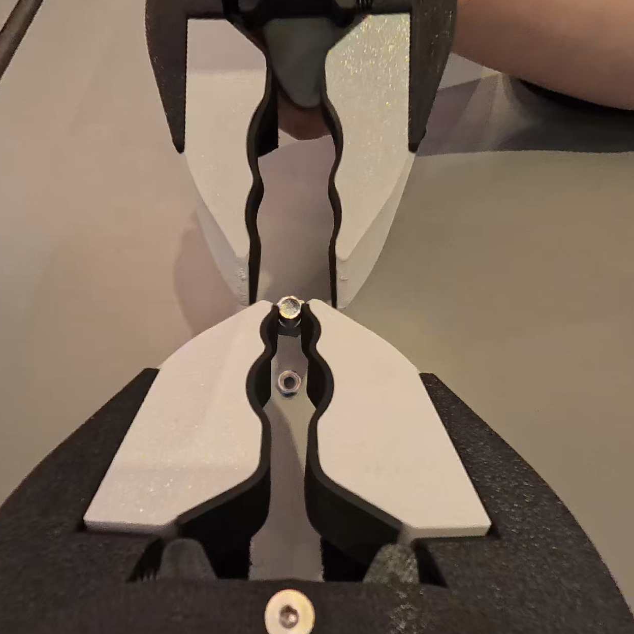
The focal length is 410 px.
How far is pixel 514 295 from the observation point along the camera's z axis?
0.904ft

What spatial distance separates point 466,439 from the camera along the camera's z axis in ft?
0.26

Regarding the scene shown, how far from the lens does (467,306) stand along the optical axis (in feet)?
0.89

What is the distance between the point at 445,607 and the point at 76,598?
48 millimetres

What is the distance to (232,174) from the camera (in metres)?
0.14

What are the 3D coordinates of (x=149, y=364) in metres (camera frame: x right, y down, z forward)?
(-0.105, 0.030, 0.248)

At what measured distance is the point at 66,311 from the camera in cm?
25.7

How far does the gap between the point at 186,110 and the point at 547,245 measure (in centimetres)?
25.2

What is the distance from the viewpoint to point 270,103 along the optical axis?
0.14 m

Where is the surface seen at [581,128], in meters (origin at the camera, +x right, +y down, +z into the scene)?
(0.196, -0.140, 0.323)

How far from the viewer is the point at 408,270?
278 millimetres

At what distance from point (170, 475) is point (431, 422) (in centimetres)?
5.1

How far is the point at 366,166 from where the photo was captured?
0.13 m

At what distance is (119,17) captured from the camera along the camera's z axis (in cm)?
34.3

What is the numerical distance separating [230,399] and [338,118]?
0.10 m

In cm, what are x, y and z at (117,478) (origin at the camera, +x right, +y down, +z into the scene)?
(-3.4, 2.8, 6.7)
